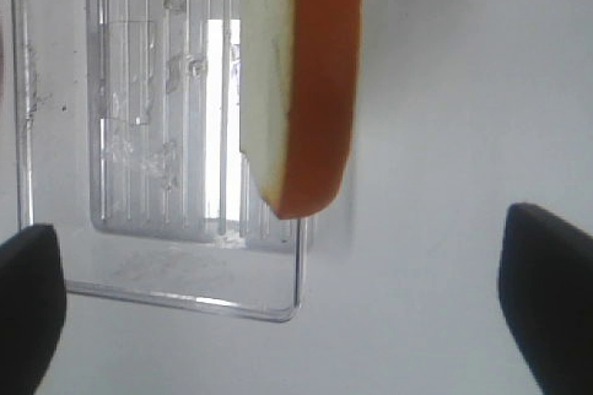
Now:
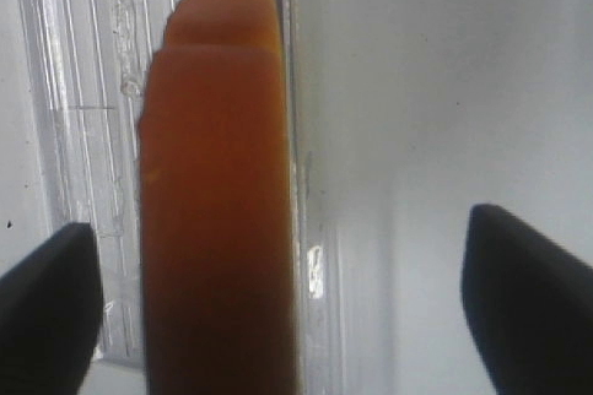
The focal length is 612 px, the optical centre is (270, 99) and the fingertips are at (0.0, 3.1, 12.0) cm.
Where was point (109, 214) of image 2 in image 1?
[140, 106]
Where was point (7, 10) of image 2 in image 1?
out of view
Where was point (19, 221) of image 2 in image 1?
[69, 107]
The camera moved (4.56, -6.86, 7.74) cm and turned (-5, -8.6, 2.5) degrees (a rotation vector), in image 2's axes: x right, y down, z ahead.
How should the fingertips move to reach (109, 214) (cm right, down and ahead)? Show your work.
Same point in image 1: (140, 106)
Lens distortion: small
With the camera's turn undone = (140, 106) rotated by (5, 8.6, -2.5) degrees = (233, 56)
Shift in y = 56 − 214 = -158 px
Pixels from centre = 56 − 99 = -43 px
Depth = (focal length × move down − pixels from centre × move ahead) ÷ shift = (612 × (-6.86) − (-43) × 7.74) ÷ (-158) = (-4198.32 − (-332.82)) ÷ (-158) = -3865.5 ÷ (-158) = 24.5 cm
Right of the camera = (x − centre x) × depth ÷ focal length = (109 − 270) × 24.5 ÷ 612 = -6.4 cm
Down from the camera = (y − centre y) × depth ÷ focal length = (214 − 99) × 24.5 ÷ 612 = 4.6 cm
Offset = (right, down, depth) − fingertips = (-6.4, 4.6, 24.5) − (0.0, 3.1, 12.0) = (-6.4, 1.5, 12.5) cm
If I closed now, would that point be between the fingertips? no
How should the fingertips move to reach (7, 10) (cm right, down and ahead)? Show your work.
Same point in image 1: out of view, so can't triangulate
Depth by eye ≈ 24.1 cm
Right of the camera ≈ -10.2 cm
Down from the camera ≈ -3.5 cm
Offset = (right, down, depth) − fingertips = (-10.2, -3.5, 24.1) − (0.0, 3.1, 12.0) = (-10.2, -6.6, 12.1) cm
If I closed now, would that point be between the fingertips? no
